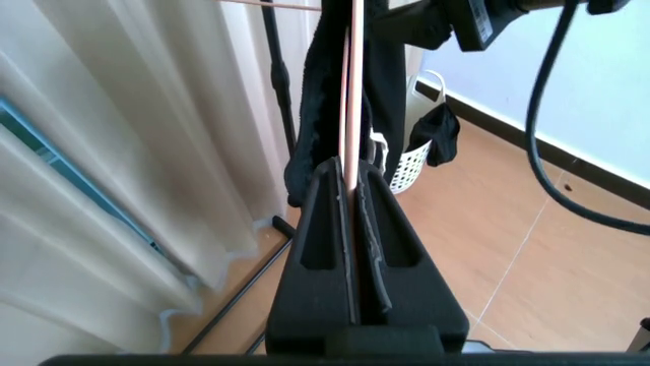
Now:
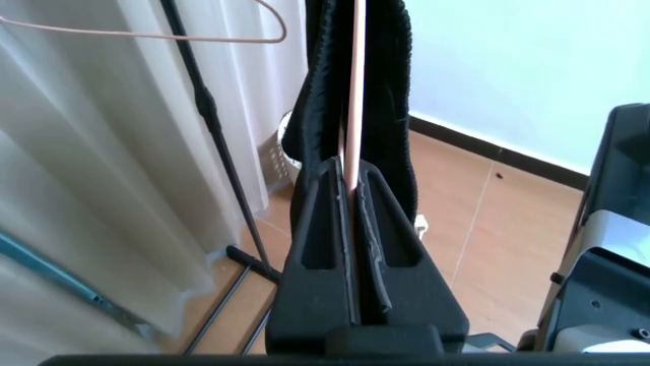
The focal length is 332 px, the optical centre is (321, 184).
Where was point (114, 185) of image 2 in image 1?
[183, 145]
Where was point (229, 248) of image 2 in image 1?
[275, 218]
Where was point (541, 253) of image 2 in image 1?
[603, 279]
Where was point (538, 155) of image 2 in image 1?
[620, 171]
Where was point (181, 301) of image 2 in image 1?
[226, 260]
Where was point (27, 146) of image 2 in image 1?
[116, 100]
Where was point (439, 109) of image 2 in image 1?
[511, 107]
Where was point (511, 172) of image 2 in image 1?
[582, 185]
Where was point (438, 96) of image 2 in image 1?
[513, 92]
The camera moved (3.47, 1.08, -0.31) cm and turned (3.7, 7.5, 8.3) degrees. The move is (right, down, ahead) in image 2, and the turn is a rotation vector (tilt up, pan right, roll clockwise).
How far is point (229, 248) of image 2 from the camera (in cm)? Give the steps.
Match in image 1: (275, 218)
Lens distortion: small
Corrected for the turn = (275, 218) rotated by (-3.7, -7.5, -8.3) degrees = (236, 251)
Parallax in x = 236 − 229 = 7 px, too small to triangulate
Depth by eye ≈ 132.3 cm
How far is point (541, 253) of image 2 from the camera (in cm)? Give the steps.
Match in image 1: (603, 279)
Lens distortion: small
Corrected for the turn = (603, 279) rotated by (-3.7, -7.5, -8.3) degrees = (550, 256)
Parallax in x = 550 − 541 = 9 px, too small to triangulate
Depth by eye ≈ 126.7 cm
